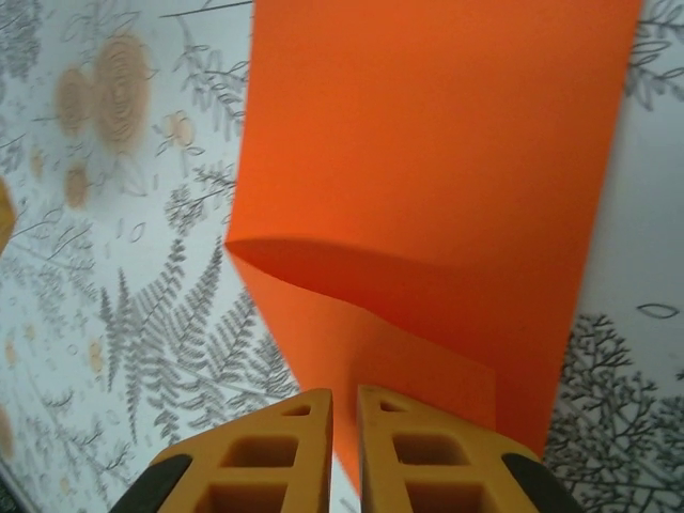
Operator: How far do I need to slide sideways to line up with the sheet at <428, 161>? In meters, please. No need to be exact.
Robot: Right 0.02 metres.
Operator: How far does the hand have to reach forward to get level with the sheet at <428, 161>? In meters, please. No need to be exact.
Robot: 0.03 metres.
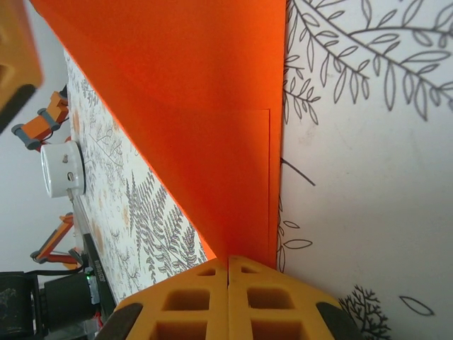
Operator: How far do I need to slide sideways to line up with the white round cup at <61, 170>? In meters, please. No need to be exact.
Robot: Left 0.24 metres.
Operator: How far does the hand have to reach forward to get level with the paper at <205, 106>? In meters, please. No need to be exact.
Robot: 0.01 metres.
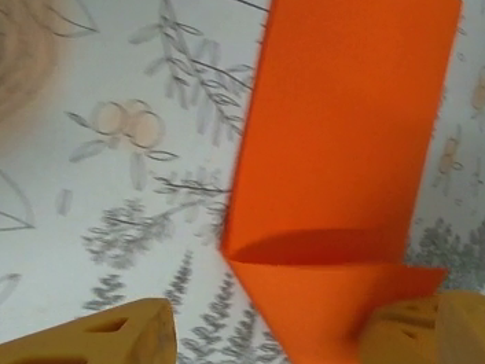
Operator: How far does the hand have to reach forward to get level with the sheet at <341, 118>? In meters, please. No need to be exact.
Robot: 0.10 metres.
